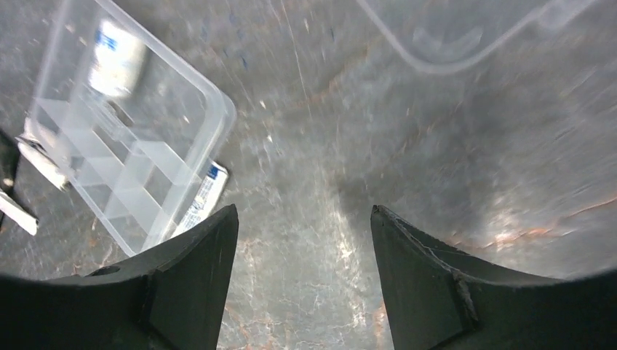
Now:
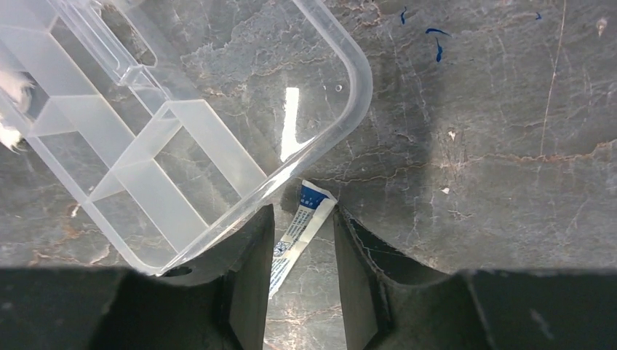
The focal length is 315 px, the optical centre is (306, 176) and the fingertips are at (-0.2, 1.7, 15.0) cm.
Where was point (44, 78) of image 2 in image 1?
[84, 149]
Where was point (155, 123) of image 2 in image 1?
[133, 157]
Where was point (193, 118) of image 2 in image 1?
[153, 150]
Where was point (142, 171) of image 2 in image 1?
[134, 192]
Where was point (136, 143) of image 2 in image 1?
[125, 171]
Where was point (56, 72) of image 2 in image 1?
[91, 145]
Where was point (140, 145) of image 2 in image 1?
[130, 174]
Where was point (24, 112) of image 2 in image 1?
[69, 165]
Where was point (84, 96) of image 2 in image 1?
[105, 157]
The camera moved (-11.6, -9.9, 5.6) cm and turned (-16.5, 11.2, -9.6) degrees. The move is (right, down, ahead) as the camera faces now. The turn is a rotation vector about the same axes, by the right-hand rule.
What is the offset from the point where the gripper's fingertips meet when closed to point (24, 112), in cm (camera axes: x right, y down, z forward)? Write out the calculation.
Same point in image 1: (69, 165)
Lens distortion: small
Without the rotation = (69, 165) rotated by (16.5, -11.2, 9.6) degrees = (-57, -1)
Disparity in y = -1 − 112 = -113 px
Pixels from centre = -1 − 176 = -177 px
Depth = (focal length × move down − pixels from centre × move ahead) ÷ disparity = (315 × (-9.9) − (-177) × 5.6) ÷ (-113) = (-3118.5 − (-991.2)) ÷ (-113) = -2127.3 ÷ (-113) = 18.8 cm
Right of the camera ≈ -17.0 cm
Down from the camera ≈ -3.8 cm
From the fingertips = (right, down, depth) − fingertips = (-17.0, -3.8, 18.8) − (-0.2, 1.7, 15.0) = (-16.8, -5.5, 3.8) cm
Would the fingertips close on that exact spot? no
